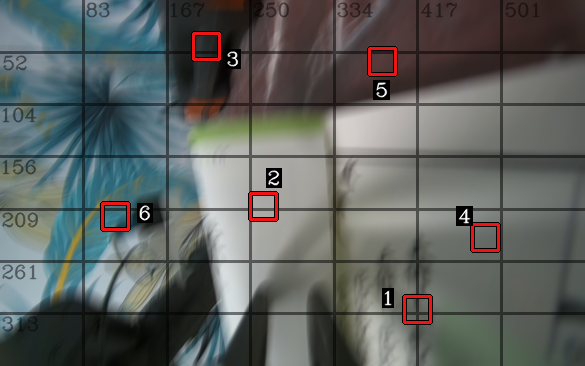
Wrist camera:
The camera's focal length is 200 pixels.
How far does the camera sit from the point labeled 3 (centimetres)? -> 19.1 centimetres
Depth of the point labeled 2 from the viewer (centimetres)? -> 9.7 centimetres
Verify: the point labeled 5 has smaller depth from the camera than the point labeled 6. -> yes
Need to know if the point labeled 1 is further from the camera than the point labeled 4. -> yes
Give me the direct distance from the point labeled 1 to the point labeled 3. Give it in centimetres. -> 23.4 centimetres
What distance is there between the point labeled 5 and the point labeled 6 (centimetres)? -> 77.0 centimetres
